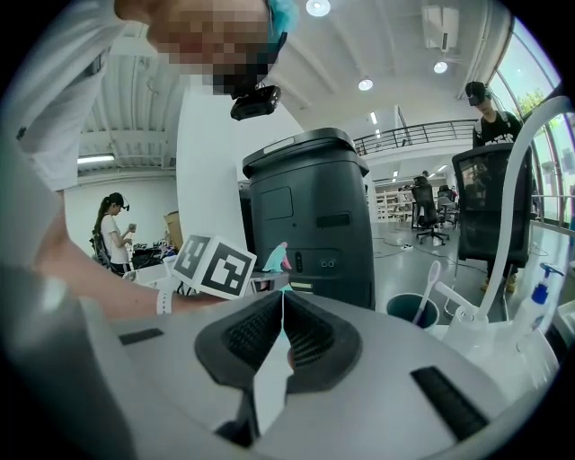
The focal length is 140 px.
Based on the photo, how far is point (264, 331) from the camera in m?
0.08

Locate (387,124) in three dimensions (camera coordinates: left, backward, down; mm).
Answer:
(-3667, -3557, -3747)

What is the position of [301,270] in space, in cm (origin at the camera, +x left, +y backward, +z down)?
(-5.9, -54.0, 18.0)

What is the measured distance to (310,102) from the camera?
408.3 centimetres

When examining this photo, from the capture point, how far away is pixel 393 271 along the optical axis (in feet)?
4.45

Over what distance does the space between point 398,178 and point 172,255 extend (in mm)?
6450

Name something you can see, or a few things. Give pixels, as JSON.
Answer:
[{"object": "pump bottle", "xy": [539, 292]}, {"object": "faucet", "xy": [508, 207]}]

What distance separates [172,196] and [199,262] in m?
4.08

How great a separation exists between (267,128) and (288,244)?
2097 millimetres

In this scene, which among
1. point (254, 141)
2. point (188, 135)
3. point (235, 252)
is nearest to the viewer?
point (235, 252)

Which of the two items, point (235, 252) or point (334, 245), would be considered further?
point (334, 245)

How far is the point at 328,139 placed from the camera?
40.8 cm

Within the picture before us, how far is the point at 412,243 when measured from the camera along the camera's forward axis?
188.3cm

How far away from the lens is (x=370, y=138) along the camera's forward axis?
4.04 meters

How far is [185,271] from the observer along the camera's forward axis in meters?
0.13

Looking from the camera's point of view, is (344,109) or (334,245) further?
(344,109)

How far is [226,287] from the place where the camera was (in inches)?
5.64

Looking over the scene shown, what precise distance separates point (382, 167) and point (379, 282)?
4.55 m
